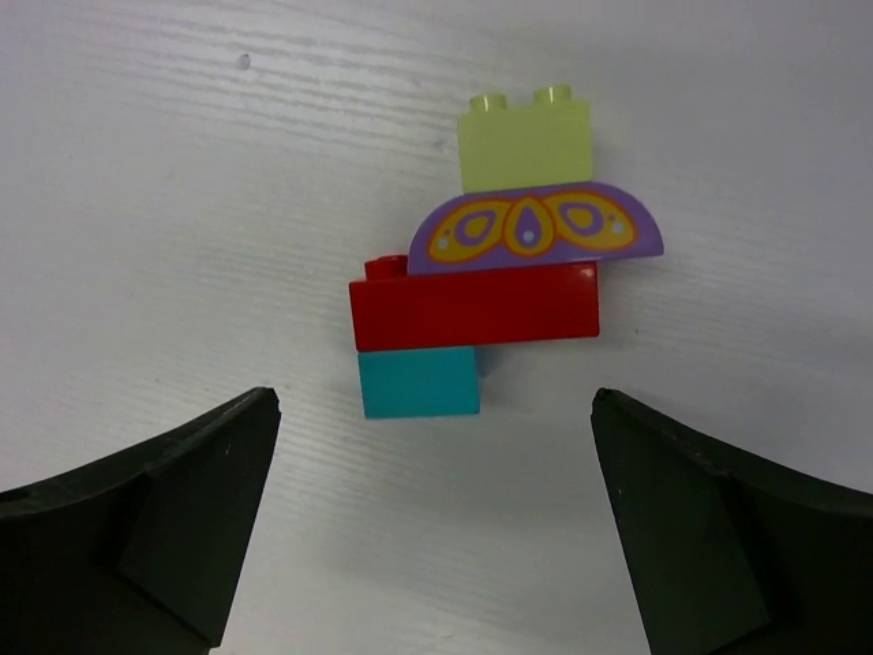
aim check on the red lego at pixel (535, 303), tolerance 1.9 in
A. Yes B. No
A
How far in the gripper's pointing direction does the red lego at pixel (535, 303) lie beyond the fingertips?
1.1 cm
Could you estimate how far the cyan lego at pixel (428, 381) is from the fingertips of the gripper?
0.8 cm
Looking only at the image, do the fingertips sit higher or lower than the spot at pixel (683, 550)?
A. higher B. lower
A
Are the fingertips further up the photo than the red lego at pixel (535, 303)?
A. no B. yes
A
